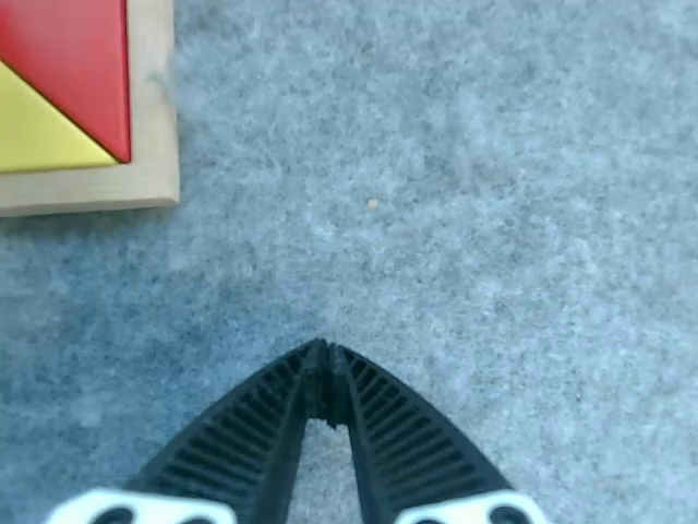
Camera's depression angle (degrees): 84
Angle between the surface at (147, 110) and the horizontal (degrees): 6
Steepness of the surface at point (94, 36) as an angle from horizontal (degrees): 1
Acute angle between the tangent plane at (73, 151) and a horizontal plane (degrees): 1
